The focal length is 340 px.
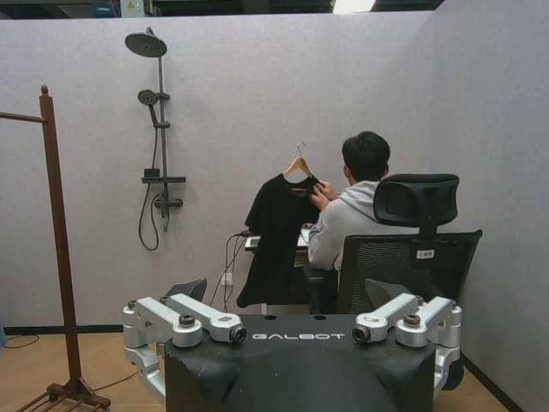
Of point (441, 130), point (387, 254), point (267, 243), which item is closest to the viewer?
point (387, 254)

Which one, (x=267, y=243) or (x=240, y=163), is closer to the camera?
(x=267, y=243)

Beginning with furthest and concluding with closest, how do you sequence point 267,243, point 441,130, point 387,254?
1. point 441,130
2. point 267,243
3. point 387,254

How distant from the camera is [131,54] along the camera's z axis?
2118 mm

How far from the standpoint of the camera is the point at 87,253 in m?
2.275

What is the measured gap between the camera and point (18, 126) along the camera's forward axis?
2.161m

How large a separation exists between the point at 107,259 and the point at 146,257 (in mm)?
266

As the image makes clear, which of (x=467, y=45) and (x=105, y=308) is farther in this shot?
(x=105, y=308)

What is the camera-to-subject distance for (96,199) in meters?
2.231

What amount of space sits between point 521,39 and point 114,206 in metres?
2.351

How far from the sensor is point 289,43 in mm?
2113

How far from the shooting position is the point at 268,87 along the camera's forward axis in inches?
84.54

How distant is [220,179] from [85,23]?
1.289 metres

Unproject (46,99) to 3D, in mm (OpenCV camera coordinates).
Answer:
(-945, -458, 1406)

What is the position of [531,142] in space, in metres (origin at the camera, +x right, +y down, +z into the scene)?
(1.050, -0.264, 1.342)

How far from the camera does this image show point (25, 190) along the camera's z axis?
2217 mm

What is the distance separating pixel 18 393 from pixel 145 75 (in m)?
1.915

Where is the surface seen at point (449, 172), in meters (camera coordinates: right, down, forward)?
(1.039, -0.211, 1.938)

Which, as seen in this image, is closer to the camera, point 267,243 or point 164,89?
point 267,243

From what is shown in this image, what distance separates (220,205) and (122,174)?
2.217ft

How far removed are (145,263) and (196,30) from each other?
1555mm

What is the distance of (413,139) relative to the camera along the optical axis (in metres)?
2.179

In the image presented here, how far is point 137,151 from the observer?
219.5cm
